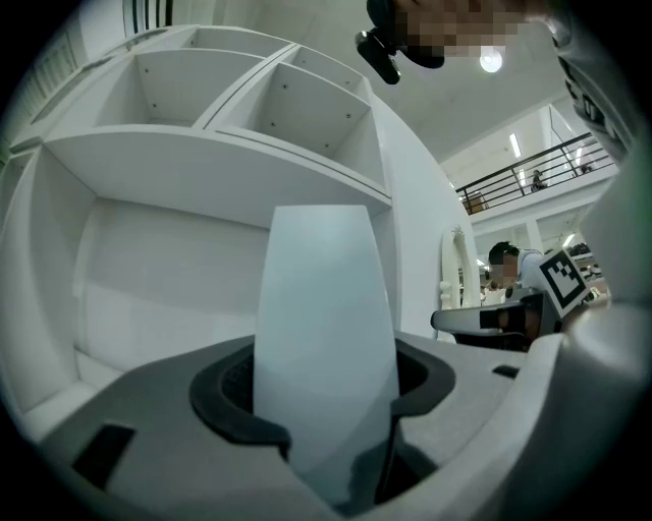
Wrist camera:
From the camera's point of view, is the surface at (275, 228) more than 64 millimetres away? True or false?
true
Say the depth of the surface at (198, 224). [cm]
29.8 centimetres
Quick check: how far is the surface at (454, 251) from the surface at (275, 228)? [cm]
138.7 centimetres
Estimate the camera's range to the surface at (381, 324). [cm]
8.4 centimetres
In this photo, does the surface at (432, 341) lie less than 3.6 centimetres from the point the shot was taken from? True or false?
false
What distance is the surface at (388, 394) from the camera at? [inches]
2.5 inches
